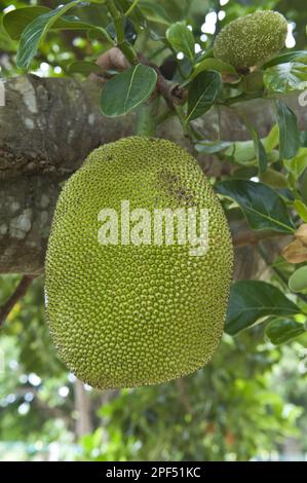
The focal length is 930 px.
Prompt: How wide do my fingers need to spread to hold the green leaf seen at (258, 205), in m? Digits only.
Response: 0.07

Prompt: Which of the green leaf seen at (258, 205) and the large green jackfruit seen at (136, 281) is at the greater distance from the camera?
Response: green leaf

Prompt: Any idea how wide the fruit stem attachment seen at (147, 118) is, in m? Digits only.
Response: 0.03

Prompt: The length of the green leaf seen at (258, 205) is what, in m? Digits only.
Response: 0.14

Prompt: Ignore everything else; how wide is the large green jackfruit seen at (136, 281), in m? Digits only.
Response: 0.25

